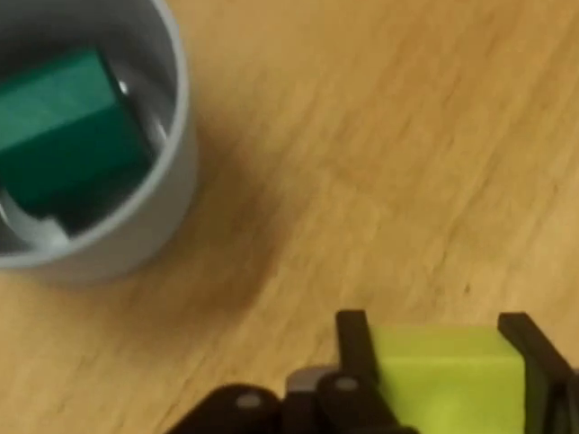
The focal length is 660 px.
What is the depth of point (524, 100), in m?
0.22
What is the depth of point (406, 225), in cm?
21.2
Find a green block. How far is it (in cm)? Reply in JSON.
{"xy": [64, 146], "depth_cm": 17.9}
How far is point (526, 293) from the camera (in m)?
0.21
